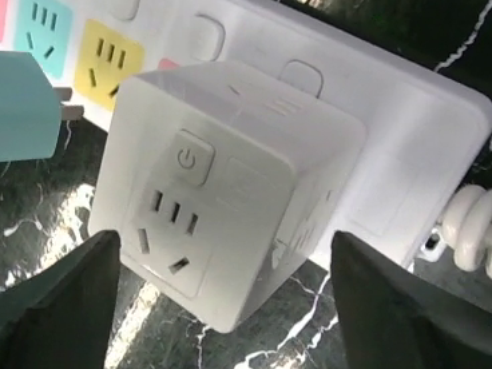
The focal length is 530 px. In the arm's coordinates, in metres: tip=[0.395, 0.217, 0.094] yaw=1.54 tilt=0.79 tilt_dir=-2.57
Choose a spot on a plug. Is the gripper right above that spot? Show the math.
Plug: pixel (226, 169)
Going straight down, the gripper lands at: (223, 242)
Gap right in the picture ≈ 0.004 m
Gap up in the picture ≈ 0.023 m
Picture right, in the arm's axes = (cos(yaw), sin(yaw)) = (cos(1.54), sin(1.54)) = (0.031, 1.000)
Picture up, in the arm's axes = (-sin(yaw), cos(yaw)) = (-1.000, 0.031)
Move = gap right × picture right + gap up × picture up = 0.004 × (0.031, 1.000) + 0.023 × (-1.000, 0.031) = (-0.023, 0.005) m
Target = tip + move = (0.395, 0.217) + (-0.023, 0.005) = (0.372, 0.222) m
Distance to move = √((-0.023)² + 0.005²) = 0.024 m
Lined up (within 0.02 m)? 0.024 ≥ 0.02, so no
